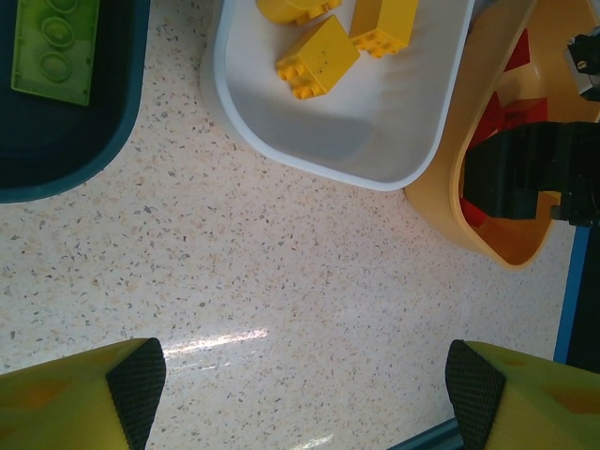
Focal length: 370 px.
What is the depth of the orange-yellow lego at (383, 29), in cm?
26.7
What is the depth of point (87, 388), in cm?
6.4
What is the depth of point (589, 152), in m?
0.22
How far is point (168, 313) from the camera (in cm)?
23.8
